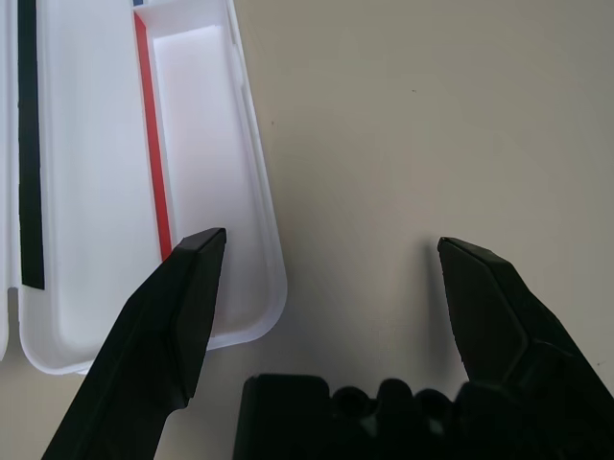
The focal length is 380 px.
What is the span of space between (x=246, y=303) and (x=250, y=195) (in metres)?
0.039

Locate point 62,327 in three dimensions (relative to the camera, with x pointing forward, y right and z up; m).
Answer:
(0.134, -0.087, -0.035)

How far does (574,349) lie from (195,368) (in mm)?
82

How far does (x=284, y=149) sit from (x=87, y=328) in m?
0.097

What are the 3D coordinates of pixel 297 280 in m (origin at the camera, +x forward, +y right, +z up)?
(0.132, -0.003, -0.018)

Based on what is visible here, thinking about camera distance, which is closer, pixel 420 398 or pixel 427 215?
pixel 420 398

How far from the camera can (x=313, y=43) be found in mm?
156

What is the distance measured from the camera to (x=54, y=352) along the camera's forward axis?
0.424ft

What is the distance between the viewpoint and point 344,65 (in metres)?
0.153

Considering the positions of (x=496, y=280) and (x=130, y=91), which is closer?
(x=496, y=280)

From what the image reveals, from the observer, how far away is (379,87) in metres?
0.149

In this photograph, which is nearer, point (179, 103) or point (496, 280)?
point (496, 280)

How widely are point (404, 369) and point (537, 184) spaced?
0.272ft

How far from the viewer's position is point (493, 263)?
0.095 m

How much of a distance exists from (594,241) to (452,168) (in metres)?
0.054

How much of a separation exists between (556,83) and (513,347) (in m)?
0.120

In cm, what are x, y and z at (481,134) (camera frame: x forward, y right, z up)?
(14.4, 6.7, 3.6)

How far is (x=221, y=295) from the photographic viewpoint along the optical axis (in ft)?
0.433

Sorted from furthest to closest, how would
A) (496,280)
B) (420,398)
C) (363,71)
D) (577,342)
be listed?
(363,71) → (577,342) → (496,280) → (420,398)

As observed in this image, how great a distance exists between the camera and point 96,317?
0.440 feet

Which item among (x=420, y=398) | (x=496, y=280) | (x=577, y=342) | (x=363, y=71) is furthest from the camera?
(x=363, y=71)

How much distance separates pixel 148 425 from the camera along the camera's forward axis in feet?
0.249

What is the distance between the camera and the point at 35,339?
127mm
